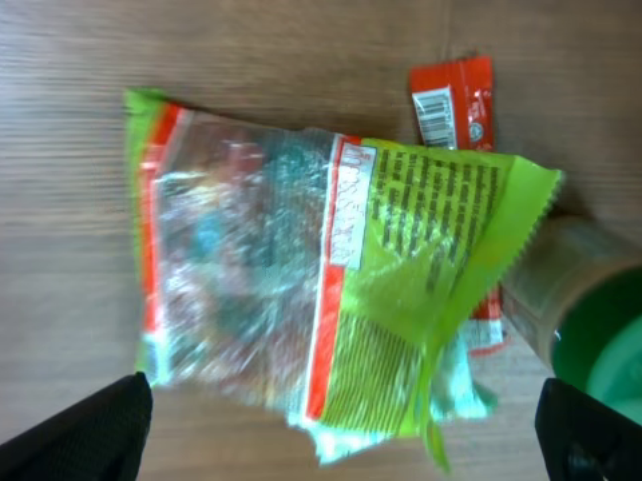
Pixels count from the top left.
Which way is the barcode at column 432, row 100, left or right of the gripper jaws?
In this image, the barcode at column 432, row 100 sits on the gripper's right.
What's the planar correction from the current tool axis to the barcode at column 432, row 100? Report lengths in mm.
Aligning the claw with the barcode at column 432, row 100 in the gripper's frame takes 38 mm right and 48 mm up.
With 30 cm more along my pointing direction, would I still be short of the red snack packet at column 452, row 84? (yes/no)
No.
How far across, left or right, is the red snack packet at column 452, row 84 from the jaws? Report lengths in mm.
With respect to the gripper tips, the lateral displacement of the red snack packet at column 452, row 84 is 46 mm right.
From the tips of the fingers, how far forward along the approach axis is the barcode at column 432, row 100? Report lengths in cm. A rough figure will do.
Only counting the approach direction, the barcode at column 432, row 100 is forward of the fingertip plane by 13 cm.
